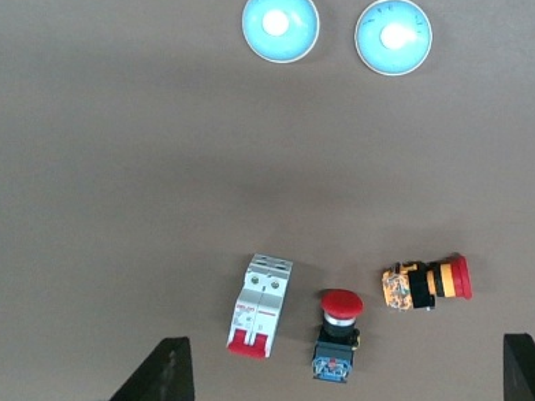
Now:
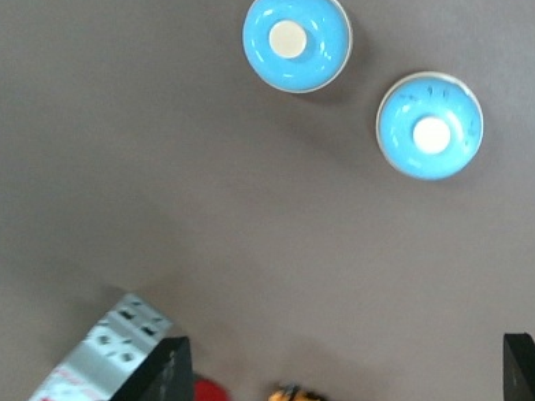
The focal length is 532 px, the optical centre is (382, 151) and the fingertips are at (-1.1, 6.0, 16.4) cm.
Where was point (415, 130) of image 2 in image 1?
[383, 40]
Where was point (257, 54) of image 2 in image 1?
[262, 44]
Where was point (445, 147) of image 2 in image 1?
[409, 43]
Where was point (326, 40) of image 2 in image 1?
[299, 14]
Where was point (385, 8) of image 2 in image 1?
out of view
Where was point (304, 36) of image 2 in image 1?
[285, 18]
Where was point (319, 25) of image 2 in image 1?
[290, 7]
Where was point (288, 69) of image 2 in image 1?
[285, 44]
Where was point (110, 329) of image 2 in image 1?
[255, 272]
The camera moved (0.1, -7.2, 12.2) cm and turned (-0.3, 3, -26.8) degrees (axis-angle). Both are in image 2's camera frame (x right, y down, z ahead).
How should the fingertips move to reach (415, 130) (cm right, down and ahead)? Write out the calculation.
In image 1: (383, 40)
Lens distortion: small
Without the rotation = (383, 40) rotated by (0.3, -3, 26.8) degrees = (407, 43)
Parallax in y = 43 - 130 = -87 px
Pixels from centre = 43 - 151 = -108 px
Depth = (focal length × move down - pixels from centre × move ahead) / parallax = (532 × (-7.2) - (-108) × 12.2) / (-87) = (-3830.4 - (-1317.6)) / (-87) = -2512.8 / (-87) = 28.9 cm
Right of the camera = (x - centre x) × depth / focal length = (415 - 382) × 28.9 / 532 = 1.8 cm
Down from the camera = (y - centre y) × depth / focal length = (130 - 151) × 28.9 / 532 = -1.1 cm
From the fingertips = (right, down, depth) - fingertips = (1.8, -1.1, 28.9) - (-1.1, 6.0, 16.4) = (2.9, -7.1, 12.5) cm
Would closing now pinch that exact spot? no
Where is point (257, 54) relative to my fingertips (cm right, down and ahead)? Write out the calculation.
In image 1: (262, 44)
Lens distortion: small
Without the rotation = (262, 44) rotated by (0.3, -3, 26.8) degrees = (296, -10)
Parallax in y = -10 - 54 = -64 px
Pixels from centre = -10 - 151 = -161 px
Depth = (focal length × move down - pixels from centre × move ahead) / parallax = (532 × (-7.2) - (-161) × 12.2) / (-64) = (-3830.4 - (-1964.2)) / (-64) = -1866.2 / (-64) = 29.2 cm
Right of the camera = (x - centre x) × depth / focal length = (257 - 382) × 29.2 / 532 = -6.9 cm
Down from the camera = (y - centre y) × depth / focal length = (54 - 151) × 29.2 / 532 = -5.3 cm
From the fingertips = (right, down, depth) - fingertips = (-6.9, -5.3, 29.2) - (-1.1, 6.0, 16.4) = (-5.8, -11.3, 12.8) cm
Would closing now pinch that exact spot? no
